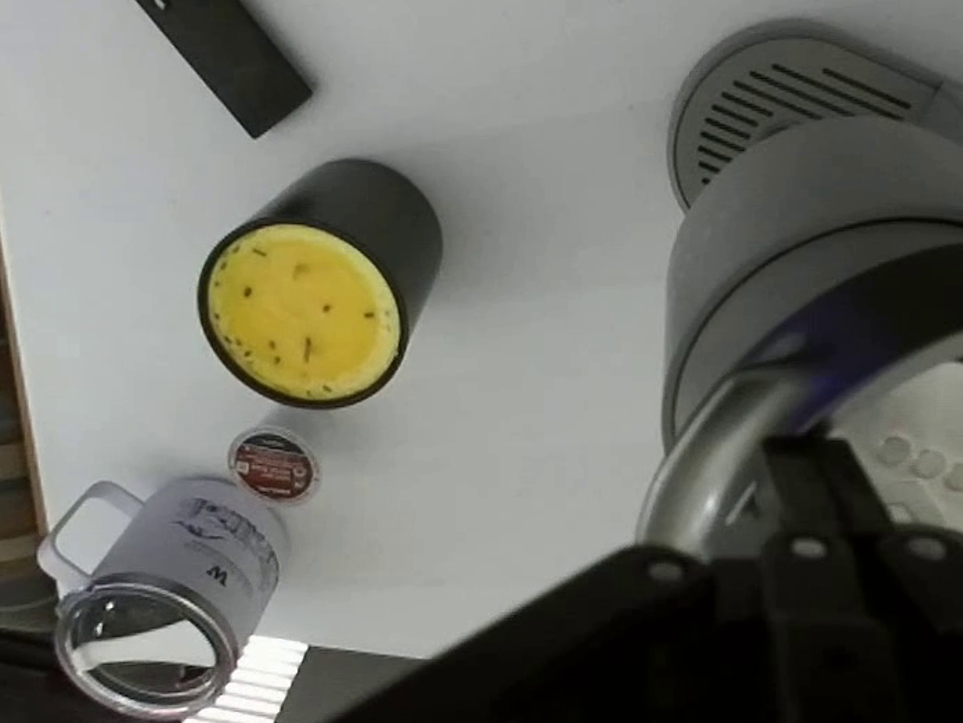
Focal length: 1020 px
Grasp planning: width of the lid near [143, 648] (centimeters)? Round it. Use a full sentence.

The real-world width of the lid near [143, 648] is close to 9 centimeters.

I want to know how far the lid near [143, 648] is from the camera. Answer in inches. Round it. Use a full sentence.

The lid near [143, 648] is at a depth of 21 inches.

